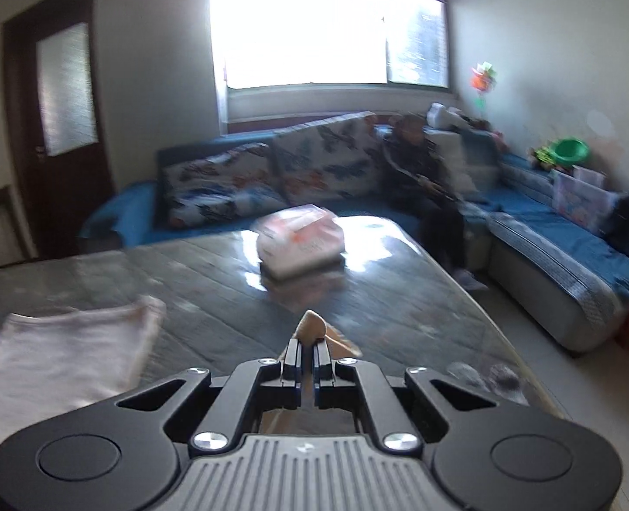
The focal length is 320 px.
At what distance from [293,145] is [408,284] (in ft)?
5.001

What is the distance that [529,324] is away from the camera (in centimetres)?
124.1

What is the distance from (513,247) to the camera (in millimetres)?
1317

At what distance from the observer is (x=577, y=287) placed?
3.120 feet

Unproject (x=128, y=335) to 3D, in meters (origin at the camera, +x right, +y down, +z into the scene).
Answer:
(-0.214, 0.090, 0.320)

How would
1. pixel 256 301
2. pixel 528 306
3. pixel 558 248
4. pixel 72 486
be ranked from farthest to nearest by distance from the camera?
pixel 528 306
pixel 558 248
pixel 256 301
pixel 72 486

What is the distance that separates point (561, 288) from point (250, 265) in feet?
4.067

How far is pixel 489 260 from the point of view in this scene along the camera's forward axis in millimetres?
1530

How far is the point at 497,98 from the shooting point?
2.062 metres

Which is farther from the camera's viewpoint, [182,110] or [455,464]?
[182,110]

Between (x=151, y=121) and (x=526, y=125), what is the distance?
2549mm

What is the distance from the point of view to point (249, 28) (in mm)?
2150

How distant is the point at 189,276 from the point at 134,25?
1987mm

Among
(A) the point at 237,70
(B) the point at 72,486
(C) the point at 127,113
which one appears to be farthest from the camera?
(A) the point at 237,70

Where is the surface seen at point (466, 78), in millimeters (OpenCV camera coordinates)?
(1375, -1596, 2367)

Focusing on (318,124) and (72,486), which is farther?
(318,124)

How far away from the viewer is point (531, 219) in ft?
4.641

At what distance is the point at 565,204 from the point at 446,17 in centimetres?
219.7

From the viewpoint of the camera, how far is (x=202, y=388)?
0.258 ft

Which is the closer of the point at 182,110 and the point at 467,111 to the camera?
the point at 182,110

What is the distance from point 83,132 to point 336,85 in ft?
6.779

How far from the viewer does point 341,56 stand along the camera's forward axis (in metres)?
2.417

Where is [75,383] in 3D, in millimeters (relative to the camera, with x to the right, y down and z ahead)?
(-249, 132, 250)
